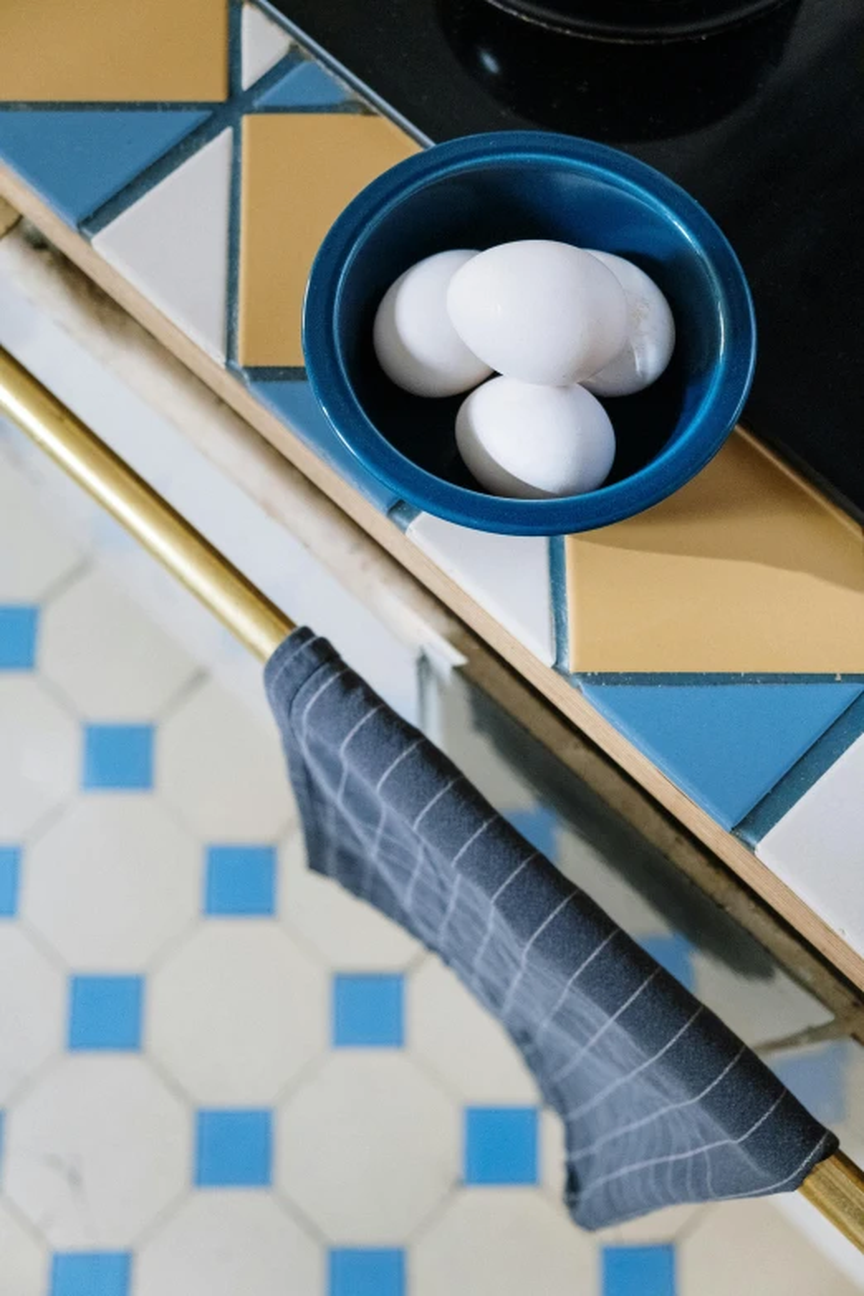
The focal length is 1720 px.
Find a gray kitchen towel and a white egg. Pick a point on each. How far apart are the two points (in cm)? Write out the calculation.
Gray kitchen towel: pixel (533, 962), depth: about 61.2 cm
White egg: pixel (538, 312), depth: about 53.9 cm
Gap across the image: about 21.7 cm
Depth gap = 61.2 - 53.9 = 7.3 cm
Distance = sqrt(gap across the image^2 + depth gap^2) = sqrt(21.7^2 + 7.3^2) = 22.9 cm
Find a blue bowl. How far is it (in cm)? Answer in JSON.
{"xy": [502, 214], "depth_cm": 59.3}
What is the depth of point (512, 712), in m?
0.699
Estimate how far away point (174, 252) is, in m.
0.647
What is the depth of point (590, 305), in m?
0.542
